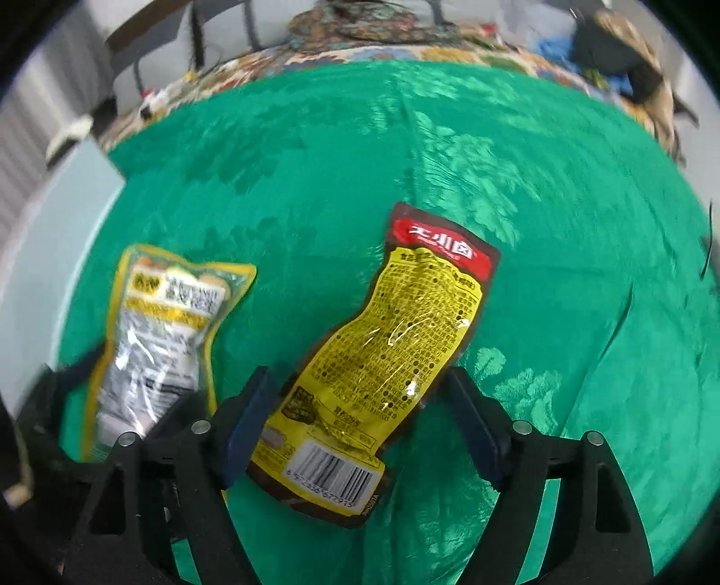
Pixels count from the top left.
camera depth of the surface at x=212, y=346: 0.130 metres
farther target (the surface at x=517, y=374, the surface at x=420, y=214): the surface at x=420, y=214
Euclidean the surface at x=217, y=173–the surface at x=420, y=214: 0.177 metres
